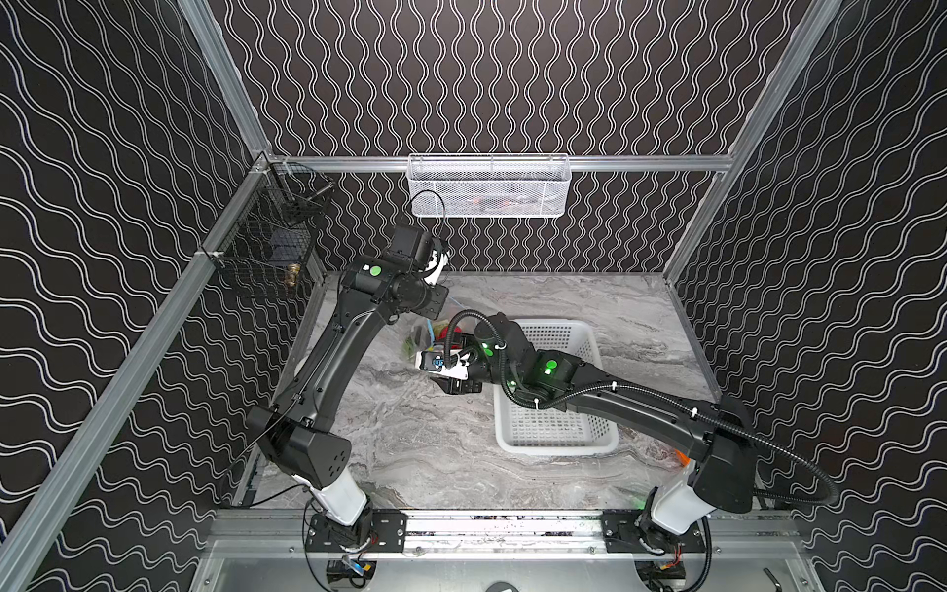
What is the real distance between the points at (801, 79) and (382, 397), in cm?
117.9
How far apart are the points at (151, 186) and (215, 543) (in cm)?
69.2
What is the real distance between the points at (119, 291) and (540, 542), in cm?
86.3
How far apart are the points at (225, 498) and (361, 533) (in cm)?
37.4
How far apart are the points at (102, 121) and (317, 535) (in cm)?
79.6
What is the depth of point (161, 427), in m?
0.640
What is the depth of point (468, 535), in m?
0.772
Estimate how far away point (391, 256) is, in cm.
56.7
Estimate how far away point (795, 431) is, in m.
0.761
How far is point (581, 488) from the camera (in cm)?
81.9
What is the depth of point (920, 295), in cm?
53.9
